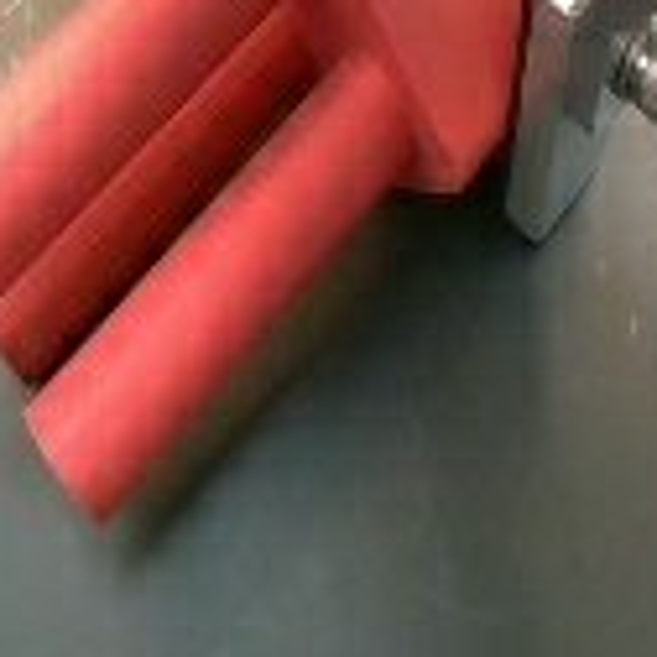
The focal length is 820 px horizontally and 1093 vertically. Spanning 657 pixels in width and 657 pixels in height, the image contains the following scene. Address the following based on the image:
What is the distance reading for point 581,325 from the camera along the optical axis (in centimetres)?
12.8

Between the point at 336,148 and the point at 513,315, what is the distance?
0.114 feet

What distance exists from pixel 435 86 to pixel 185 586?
0.066 m

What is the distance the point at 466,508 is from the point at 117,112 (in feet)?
0.216

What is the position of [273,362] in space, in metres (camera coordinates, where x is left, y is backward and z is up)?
(0.009, -0.132, -0.004)

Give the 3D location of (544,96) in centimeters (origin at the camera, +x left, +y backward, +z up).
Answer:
(-3.2, -11.8, 2.6)

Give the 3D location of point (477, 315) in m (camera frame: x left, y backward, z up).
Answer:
(-0.024, -0.131, 0.002)

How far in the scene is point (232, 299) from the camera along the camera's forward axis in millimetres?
123

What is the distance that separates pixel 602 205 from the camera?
0.135 meters

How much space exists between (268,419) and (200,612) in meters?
0.023

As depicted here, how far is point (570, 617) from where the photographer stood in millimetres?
113

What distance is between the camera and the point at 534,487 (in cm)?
12.0

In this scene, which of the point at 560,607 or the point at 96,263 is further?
the point at 96,263

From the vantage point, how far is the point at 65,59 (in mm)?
113

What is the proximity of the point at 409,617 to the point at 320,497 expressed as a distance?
0.060 ft

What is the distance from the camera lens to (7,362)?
0.451 ft

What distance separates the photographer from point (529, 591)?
0.115 meters

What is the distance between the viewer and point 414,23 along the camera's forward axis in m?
0.119

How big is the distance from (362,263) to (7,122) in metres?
0.057
